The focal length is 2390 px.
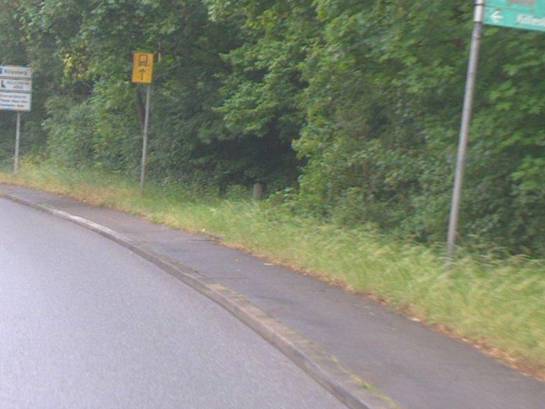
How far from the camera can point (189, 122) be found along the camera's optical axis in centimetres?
5200

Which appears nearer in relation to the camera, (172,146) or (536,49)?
(536,49)

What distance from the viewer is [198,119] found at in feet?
171

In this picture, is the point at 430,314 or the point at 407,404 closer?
the point at 407,404

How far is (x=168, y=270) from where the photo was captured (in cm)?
2746

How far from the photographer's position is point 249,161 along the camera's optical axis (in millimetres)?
50128

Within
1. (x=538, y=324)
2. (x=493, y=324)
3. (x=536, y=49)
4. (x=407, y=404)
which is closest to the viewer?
(x=407, y=404)

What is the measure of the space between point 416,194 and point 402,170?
0.68 metres

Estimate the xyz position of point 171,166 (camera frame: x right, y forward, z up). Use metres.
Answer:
(-2.40, 56.83, 0.91)

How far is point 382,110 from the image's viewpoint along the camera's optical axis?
32079mm

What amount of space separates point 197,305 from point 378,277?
77.5 inches

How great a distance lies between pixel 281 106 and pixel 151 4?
4.83 m

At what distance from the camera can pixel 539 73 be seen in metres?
25.3

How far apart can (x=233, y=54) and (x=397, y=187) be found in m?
19.9

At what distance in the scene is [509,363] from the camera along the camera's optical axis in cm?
1593

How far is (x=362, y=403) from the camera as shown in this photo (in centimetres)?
1381

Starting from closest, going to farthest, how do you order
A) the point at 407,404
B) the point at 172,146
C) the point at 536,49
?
the point at 407,404 < the point at 536,49 < the point at 172,146

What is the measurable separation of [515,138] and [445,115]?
13.2 feet

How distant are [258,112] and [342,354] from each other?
99.0 ft

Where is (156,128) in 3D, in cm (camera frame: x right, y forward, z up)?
(-283, 5833, 185)

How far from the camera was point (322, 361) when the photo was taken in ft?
52.5

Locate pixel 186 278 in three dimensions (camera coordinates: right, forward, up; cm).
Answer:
(-94, 2605, -80)

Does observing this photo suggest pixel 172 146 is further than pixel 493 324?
Yes
